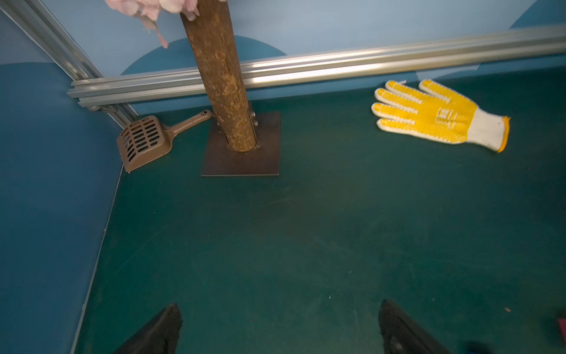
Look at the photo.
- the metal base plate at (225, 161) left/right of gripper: left
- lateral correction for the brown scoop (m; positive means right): -0.27
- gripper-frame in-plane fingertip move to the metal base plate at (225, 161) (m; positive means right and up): -0.10, -0.04
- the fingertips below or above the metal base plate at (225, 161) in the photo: below
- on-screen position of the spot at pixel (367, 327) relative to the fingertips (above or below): below
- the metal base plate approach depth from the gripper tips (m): 0.30
